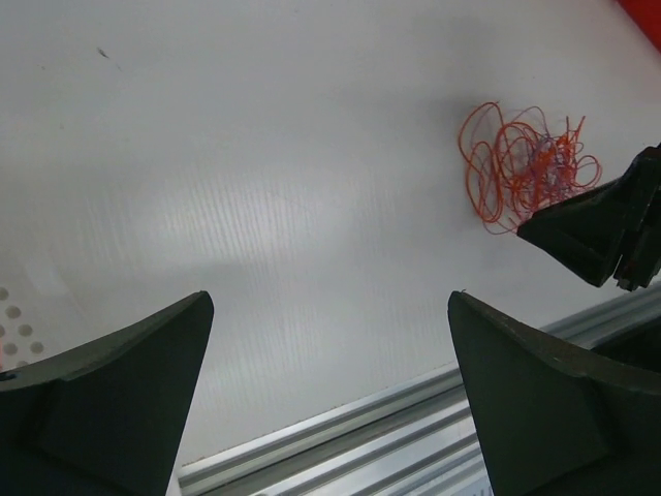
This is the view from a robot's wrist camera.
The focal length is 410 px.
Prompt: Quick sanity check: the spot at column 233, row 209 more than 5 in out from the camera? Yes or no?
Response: Yes

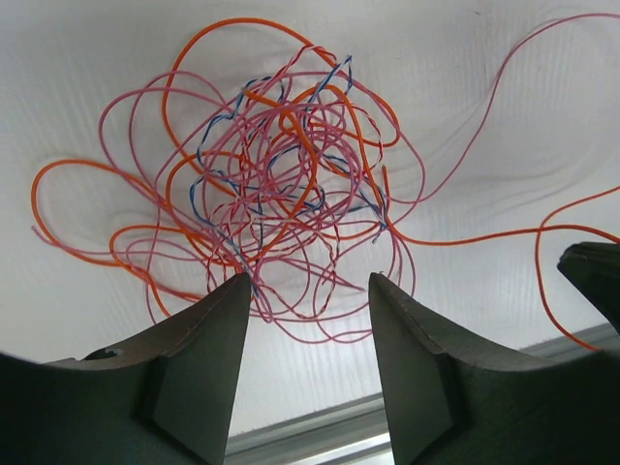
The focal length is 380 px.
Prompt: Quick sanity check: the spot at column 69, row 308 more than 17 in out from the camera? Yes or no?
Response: No

